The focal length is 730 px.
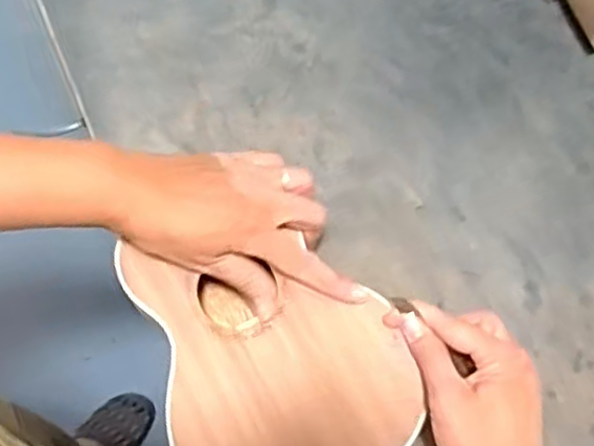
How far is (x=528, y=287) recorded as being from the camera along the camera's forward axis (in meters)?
0.582

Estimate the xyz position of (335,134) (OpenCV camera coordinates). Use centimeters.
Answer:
(3.1, -7.3, 60.9)

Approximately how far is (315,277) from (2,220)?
0.203 metres

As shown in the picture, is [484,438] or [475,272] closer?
[484,438]

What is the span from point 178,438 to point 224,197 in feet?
0.523

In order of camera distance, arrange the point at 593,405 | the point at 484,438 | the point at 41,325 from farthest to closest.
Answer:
the point at 41,325, the point at 593,405, the point at 484,438

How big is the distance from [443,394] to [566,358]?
0.161 meters

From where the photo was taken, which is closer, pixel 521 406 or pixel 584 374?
pixel 521 406

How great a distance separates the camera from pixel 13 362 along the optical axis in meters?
1.239

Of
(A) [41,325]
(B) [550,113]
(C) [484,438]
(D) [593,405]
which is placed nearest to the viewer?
(C) [484,438]

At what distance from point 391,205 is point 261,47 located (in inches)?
6.74

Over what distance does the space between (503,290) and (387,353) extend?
132mm

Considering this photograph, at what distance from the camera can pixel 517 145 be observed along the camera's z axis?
0.611 m

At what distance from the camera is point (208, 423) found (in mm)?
480

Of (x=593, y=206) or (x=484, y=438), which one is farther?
(x=593, y=206)

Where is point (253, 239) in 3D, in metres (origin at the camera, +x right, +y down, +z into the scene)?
(-0.029, 0.011, 0.479)

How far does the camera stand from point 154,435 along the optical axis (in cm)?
128.6

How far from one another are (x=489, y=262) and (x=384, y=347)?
134 millimetres

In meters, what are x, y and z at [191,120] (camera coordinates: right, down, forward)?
(-0.086, -0.083, 0.599)

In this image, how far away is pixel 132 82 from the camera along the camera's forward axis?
60.3 centimetres

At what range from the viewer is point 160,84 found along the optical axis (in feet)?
1.984

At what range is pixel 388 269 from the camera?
0.585 meters

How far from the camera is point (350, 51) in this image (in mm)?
621
